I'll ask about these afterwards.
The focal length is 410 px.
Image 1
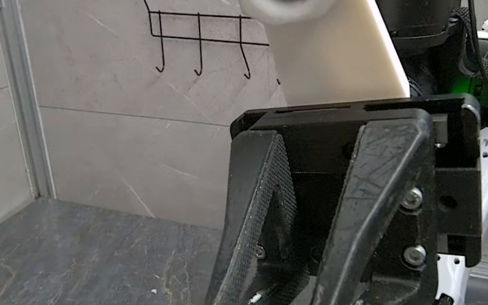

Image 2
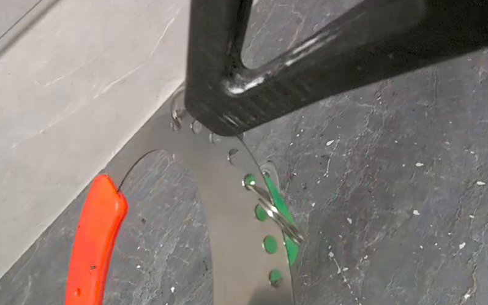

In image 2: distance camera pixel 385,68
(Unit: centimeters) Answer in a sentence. It's roughly 8.0 cm from the lens.
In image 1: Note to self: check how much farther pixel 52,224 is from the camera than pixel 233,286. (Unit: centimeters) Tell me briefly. 70.3 cm behind.
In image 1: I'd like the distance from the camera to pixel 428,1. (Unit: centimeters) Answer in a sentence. I'd say 19.5 cm.
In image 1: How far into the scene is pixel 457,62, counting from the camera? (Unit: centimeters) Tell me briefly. Around 23.6 cm.
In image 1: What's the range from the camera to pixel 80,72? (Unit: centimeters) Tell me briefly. 84.2 cm from the camera.
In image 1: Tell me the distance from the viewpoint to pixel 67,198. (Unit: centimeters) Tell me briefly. Roughly 97.1 cm.
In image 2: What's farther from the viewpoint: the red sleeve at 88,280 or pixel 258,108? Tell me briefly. the red sleeve at 88,280
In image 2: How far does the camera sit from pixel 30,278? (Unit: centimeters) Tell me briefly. Estimated at 60.3 cm.
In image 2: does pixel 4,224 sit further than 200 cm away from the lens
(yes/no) no
